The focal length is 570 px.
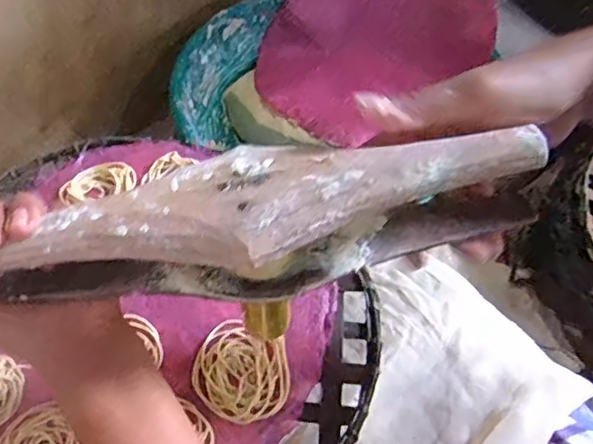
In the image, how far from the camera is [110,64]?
850mm

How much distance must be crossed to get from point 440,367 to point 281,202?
12.74 inches

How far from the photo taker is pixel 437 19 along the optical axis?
2.889 ft

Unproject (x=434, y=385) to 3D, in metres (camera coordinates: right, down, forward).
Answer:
(0.121, 0.148, 0.526)

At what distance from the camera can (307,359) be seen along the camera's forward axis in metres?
0.441

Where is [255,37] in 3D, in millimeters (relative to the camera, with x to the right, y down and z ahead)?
(-70, -290, 920)

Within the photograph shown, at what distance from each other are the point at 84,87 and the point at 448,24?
53.9cm

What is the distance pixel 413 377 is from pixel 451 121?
12.00 inches

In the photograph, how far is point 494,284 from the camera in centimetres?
78.8

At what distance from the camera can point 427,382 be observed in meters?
0.528

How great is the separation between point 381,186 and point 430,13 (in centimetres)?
67.4

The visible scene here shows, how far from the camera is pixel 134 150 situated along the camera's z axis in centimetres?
57.1

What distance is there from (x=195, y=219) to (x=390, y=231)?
0.411 ft

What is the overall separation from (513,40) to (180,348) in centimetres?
98.5

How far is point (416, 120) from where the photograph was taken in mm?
298

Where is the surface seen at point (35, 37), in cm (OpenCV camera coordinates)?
(-34.1, -23.9, 72.6)

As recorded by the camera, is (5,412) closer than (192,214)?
No

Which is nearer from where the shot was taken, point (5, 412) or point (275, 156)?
point (275, 156)

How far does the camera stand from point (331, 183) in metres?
0.286

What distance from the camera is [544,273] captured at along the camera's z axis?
30.77 inches
